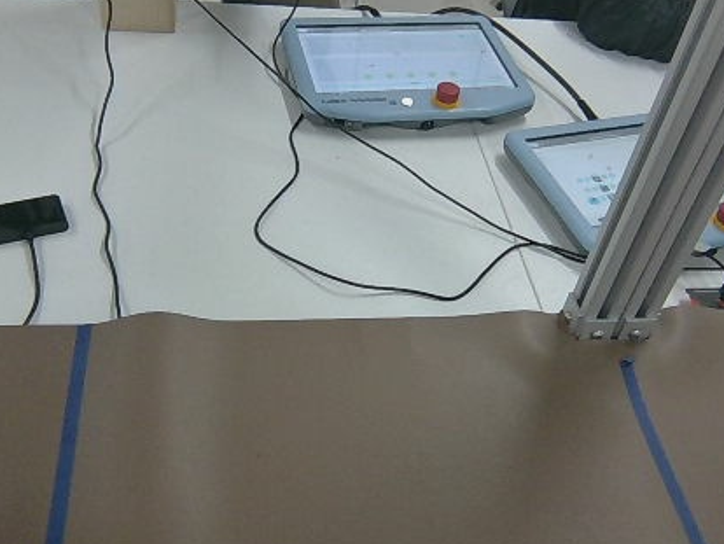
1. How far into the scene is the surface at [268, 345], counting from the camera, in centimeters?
59.5
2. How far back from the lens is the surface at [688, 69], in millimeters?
466
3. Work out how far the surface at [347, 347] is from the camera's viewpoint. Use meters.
0.602
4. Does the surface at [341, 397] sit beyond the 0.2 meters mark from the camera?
Yep.
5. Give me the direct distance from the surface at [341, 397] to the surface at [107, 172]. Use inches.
17.6
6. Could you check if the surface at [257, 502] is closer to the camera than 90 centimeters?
Yep.
